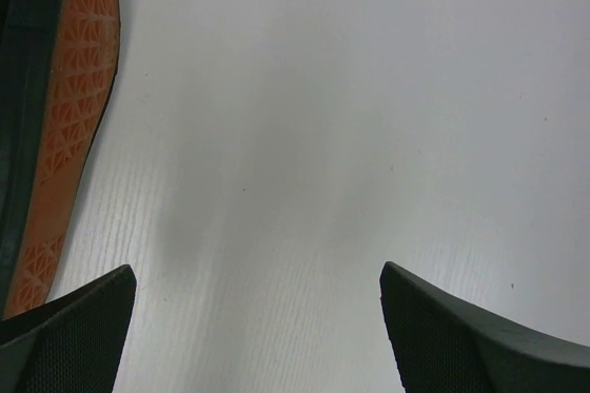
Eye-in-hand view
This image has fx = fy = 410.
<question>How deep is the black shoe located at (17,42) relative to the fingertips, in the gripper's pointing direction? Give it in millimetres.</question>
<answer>100 mm ahead.</answer>
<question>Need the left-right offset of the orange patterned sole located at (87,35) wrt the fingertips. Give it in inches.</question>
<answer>3.4 in left, approximately.</answer>
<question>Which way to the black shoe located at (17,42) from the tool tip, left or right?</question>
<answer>Left.</answer>
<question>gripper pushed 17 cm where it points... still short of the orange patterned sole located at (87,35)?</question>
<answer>No.</answer>
